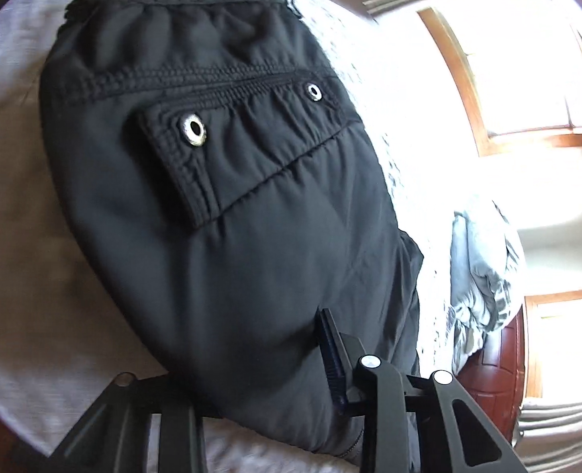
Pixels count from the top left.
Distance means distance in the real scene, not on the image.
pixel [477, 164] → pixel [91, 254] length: 232.8 cm
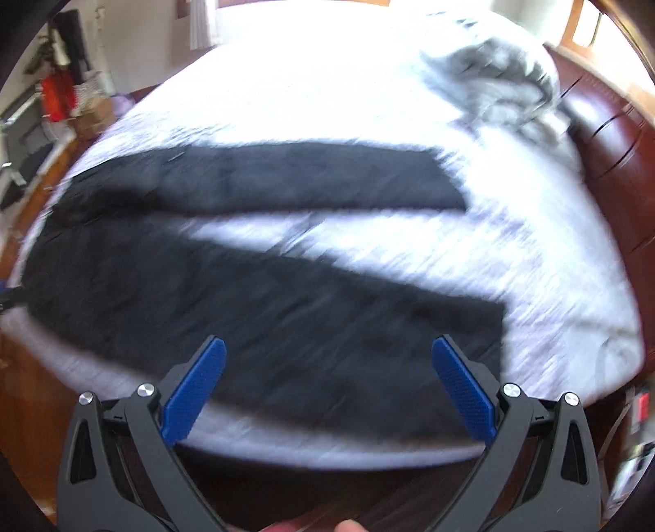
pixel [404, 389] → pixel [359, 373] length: 5.4 cm
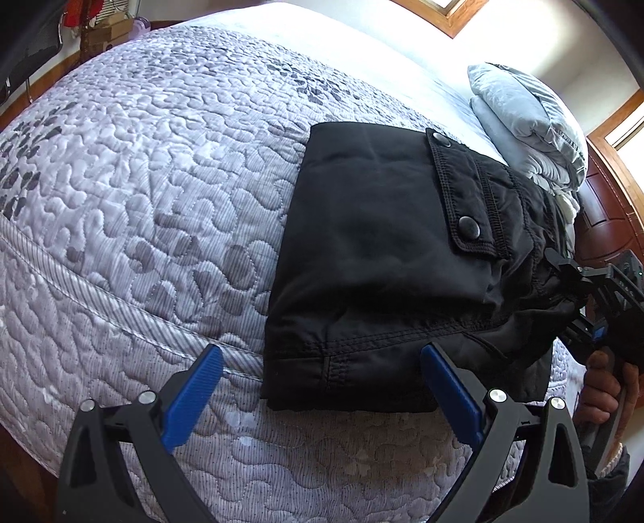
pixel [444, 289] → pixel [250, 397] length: 13.5 cm
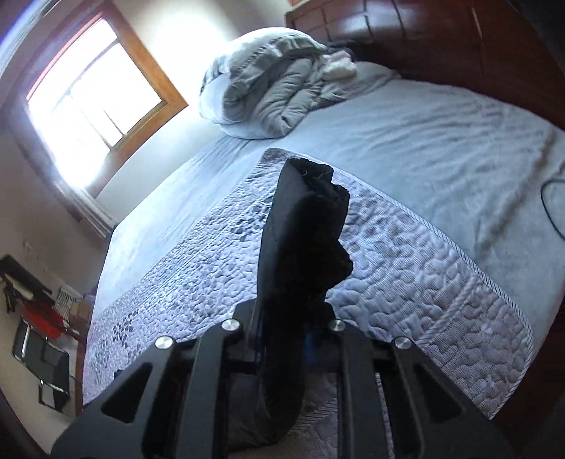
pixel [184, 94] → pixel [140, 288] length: 172.5 cm
